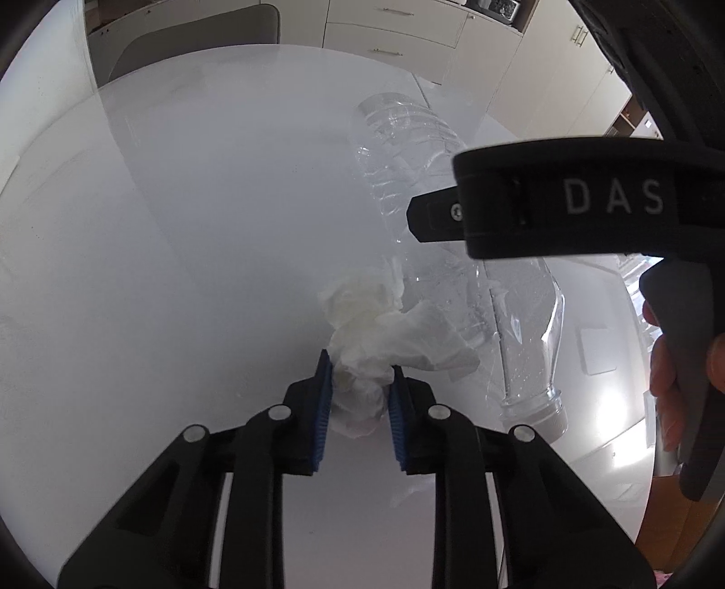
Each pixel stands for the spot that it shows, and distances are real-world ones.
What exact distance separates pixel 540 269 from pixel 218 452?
13.7 cm

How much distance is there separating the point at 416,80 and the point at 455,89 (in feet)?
5.29

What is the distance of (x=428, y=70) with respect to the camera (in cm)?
128.7

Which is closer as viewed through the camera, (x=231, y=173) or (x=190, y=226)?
(x=190, y=226)

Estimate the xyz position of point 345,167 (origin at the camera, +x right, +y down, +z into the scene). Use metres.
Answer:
(-0.008, -0.092, 0.186)

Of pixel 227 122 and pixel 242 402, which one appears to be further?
pixel 227 122

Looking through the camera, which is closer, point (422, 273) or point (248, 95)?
point (422, 273)

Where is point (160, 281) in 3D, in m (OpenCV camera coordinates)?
(-0.110, -0.008, 0.127)

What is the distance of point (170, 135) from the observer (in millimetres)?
184

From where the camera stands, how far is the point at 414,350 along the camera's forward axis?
10.5 centimetres

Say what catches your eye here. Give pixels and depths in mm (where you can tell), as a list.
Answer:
- crumpled white tissue [385,335]: 108 mm
- white desk [181,272]: 131 mm
- clear plastic bottle [453,281]

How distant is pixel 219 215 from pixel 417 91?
307mm

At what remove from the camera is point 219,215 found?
0.15m

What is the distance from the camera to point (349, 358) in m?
0.10

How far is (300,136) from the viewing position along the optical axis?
19.8 cm

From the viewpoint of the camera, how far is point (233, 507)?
4.3 centimetres

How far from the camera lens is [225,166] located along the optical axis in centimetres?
17.1

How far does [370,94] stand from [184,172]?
0.22 m
